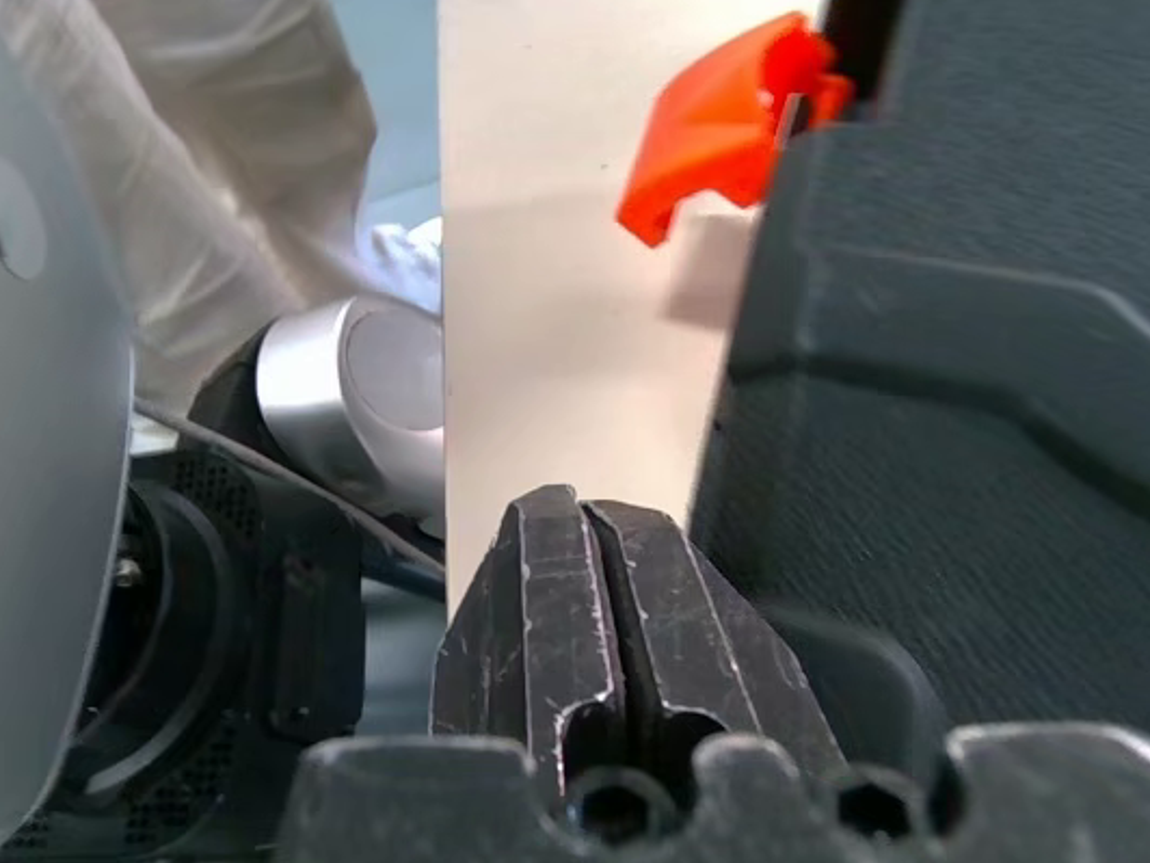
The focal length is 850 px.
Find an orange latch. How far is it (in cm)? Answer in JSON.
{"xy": [712, 137], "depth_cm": 14.0}
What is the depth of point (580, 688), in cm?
6.1
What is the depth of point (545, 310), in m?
0.199
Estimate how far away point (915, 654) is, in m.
0.098
